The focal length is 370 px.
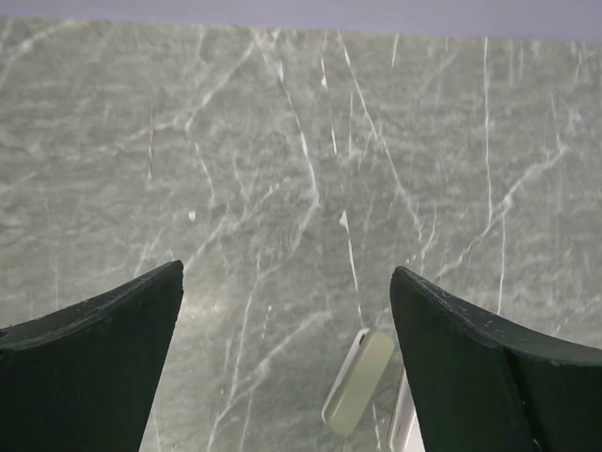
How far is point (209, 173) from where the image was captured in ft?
1.420

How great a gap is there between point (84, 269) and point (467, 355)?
0.397m

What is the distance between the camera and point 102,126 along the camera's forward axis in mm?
427

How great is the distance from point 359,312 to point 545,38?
0.551m

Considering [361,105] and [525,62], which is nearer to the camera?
[361,105]

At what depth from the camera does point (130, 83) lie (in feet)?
1.473

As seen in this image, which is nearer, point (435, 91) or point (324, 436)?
point (324, 436)

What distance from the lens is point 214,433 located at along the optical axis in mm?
357

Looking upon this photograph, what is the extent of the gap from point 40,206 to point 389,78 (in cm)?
46.4

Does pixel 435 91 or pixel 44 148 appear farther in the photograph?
pixel 435 91

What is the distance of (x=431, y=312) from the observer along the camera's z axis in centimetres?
10.3

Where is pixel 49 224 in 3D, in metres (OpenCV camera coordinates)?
(-0.266, -0.004, 0.387)

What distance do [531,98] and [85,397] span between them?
2.164 ft

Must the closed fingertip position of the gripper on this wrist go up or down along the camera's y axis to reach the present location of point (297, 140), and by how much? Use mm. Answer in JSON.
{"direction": "up", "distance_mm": 128}

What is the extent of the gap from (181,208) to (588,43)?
0.701m

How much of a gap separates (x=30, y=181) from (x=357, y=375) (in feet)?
1.316

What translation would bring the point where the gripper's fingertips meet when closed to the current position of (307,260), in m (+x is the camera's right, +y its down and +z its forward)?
(0.014, 0.019, 0.272)

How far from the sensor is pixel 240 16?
1.613ft

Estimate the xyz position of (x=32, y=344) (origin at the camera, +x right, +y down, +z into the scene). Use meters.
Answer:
(-0.050, 0.021, 0.068)

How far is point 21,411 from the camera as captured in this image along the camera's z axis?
0.064 metres

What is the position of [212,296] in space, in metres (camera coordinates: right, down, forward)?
(-0.094, 0.072, 0.393)

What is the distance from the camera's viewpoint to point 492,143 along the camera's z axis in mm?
514

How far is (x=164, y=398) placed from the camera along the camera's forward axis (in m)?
0.358

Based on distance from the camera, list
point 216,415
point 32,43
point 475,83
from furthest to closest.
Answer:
point 475,83
point 32,43
point 216,415

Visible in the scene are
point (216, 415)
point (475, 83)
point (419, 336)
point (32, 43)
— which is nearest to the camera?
point (419, 336)

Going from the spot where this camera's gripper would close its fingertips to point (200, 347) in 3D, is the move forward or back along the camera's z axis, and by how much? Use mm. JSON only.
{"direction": "forward", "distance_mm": 228}

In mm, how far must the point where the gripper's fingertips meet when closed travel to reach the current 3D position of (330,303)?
274
